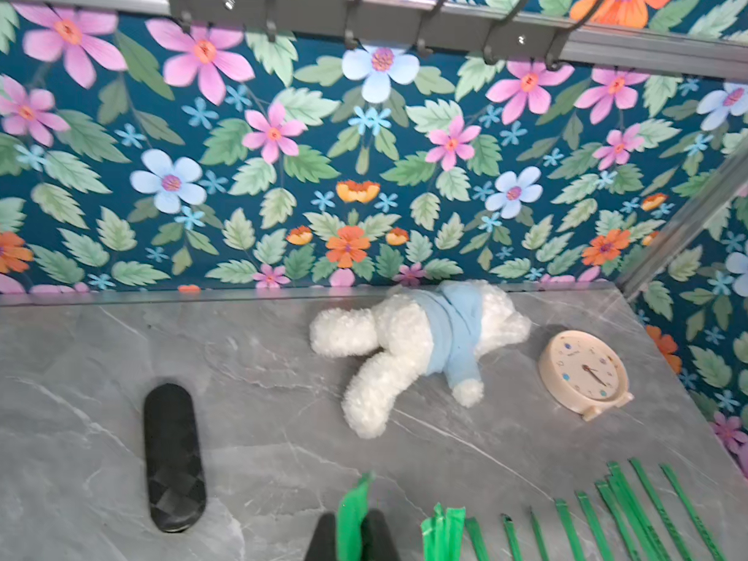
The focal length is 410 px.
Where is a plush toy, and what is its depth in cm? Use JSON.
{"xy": [432, 331], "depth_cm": 54.9}
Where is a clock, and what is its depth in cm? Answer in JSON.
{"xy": [583, 374], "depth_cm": 63.6}
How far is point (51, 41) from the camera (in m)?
0.394
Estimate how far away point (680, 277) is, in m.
0.760
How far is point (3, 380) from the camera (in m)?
0.525
